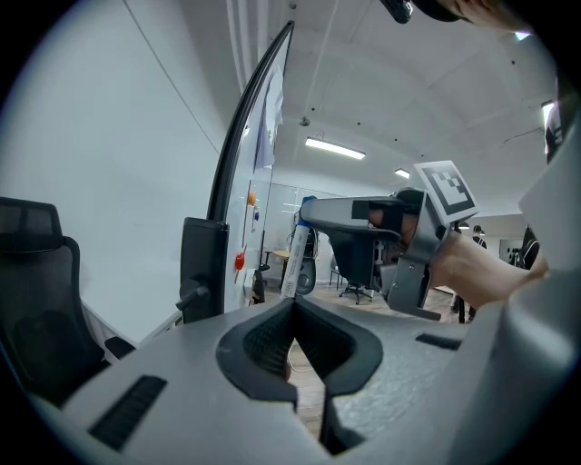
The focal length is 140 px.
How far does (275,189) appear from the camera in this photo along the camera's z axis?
363.2 centimetres

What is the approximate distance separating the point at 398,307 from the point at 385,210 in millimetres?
94

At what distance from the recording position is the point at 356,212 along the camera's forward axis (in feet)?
0.406

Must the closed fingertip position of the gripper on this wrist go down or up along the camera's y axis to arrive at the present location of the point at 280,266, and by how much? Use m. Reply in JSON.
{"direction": "down", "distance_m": 0.817}

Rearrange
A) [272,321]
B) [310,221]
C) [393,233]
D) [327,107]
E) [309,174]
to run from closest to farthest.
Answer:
[272,321]
[393,233]
[310,221]
[327,107]
[309,174]

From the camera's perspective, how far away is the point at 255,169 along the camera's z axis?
0.873ft

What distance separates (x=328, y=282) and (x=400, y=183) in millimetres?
4128

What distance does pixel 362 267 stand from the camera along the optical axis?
141mm

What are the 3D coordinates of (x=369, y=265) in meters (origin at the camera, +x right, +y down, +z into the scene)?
(0.086, 0.038, 0.135)

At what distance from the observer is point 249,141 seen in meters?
0.170

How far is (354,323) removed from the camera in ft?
0.204

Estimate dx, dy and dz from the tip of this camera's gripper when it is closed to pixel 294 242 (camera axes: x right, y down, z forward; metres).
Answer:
(-0.004, -0.039, 0.051)

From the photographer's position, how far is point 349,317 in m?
0.070

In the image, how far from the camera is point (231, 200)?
0.146 m

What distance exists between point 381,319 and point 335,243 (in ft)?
0.336

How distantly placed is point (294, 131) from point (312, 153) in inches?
34.95

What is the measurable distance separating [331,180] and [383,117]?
6.859ft

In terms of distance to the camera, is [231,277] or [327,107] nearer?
[231,277]

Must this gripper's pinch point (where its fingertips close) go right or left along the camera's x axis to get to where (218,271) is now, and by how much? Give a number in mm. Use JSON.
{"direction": "left", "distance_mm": 65}

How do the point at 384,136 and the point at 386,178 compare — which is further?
the point at 386,178

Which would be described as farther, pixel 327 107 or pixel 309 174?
pixel 309 174

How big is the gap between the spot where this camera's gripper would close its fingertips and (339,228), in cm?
7.2

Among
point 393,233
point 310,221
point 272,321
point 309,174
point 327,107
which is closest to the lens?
point 272,321

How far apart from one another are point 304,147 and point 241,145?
13.232 ft

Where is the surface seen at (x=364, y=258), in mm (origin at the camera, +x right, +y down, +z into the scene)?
(81, 30, 139)

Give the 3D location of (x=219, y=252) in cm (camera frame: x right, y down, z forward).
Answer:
(-5.5, 1.7, 9.8)

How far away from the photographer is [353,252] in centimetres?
14.7
